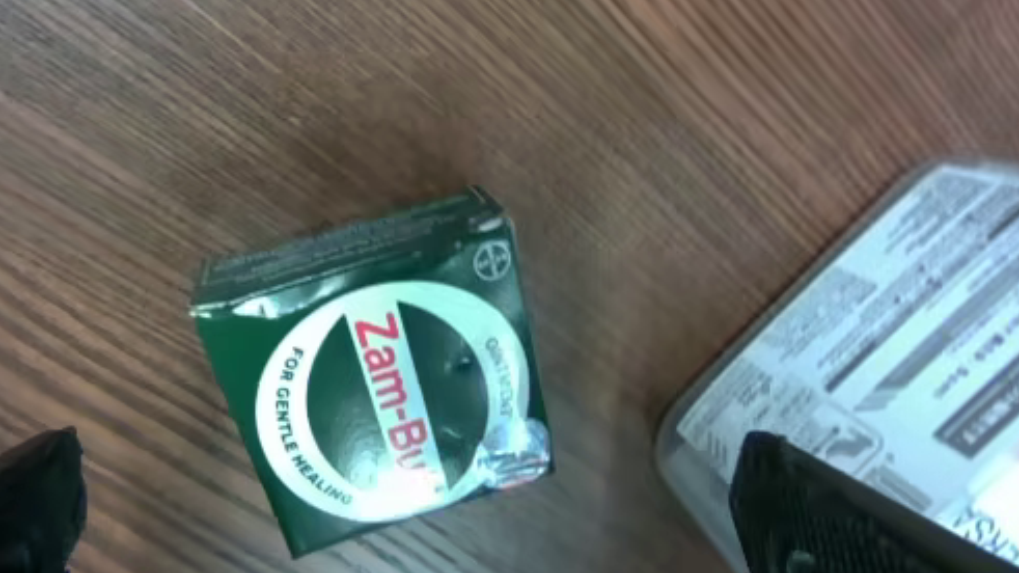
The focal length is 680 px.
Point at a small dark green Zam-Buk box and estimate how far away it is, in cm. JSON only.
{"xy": [366, 331], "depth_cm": 12.7}
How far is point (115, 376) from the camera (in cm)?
15.0
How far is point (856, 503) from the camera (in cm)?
7.1
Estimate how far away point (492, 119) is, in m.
0.149
